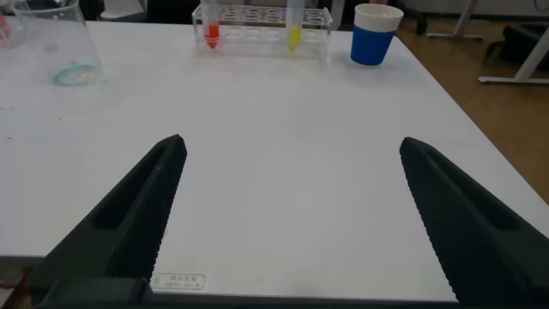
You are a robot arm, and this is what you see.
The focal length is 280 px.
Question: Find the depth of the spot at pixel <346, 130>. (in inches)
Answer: 14.3in

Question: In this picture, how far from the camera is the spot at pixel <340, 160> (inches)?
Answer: 12.7in

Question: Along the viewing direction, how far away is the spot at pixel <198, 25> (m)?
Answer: 0.533m

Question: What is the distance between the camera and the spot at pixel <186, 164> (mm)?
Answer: 309mm

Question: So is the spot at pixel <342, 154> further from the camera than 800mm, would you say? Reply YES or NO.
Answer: NO

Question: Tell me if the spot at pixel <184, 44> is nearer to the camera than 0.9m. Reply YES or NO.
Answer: YES

